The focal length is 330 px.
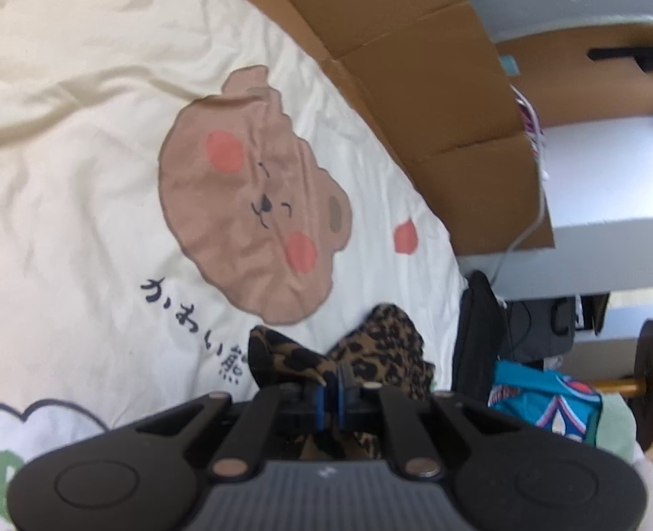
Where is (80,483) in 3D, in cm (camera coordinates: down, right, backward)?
(4.4, -5.1, -4.1)

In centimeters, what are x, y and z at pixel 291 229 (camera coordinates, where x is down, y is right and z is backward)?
(-3.2, -3.1, -28.6)

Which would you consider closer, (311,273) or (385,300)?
(311,273)

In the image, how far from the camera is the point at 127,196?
17.5 centimetres

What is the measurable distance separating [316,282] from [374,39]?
1.188 feet

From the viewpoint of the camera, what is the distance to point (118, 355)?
0.160m

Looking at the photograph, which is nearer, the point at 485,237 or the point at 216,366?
the point at 216,366

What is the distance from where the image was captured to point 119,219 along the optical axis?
17.0 centimetres

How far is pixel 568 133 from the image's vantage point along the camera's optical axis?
0.558 metres

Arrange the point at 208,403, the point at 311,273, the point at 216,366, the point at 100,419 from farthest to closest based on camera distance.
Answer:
1. the point at 311,273
2. the point at 216,366
3. the point at 100,419
4. the point at 208,403

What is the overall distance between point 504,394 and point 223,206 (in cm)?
77.9

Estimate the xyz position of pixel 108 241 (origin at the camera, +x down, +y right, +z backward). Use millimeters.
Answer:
(-17, -131, -164)

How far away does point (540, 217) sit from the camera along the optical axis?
0.457m

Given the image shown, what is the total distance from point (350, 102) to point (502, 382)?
702 millimetres

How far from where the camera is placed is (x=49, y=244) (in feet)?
0.438

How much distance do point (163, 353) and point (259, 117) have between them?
0.207 m

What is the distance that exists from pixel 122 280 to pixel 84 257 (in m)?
0.029

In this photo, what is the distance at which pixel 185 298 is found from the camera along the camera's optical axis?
0.664 ft

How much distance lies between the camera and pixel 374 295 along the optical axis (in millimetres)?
380

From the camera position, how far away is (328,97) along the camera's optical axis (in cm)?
35.4

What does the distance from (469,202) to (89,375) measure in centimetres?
58.0

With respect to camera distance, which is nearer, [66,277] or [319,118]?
[66,277]

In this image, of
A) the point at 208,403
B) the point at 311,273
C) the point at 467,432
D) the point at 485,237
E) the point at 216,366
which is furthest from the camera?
the point at 485,237
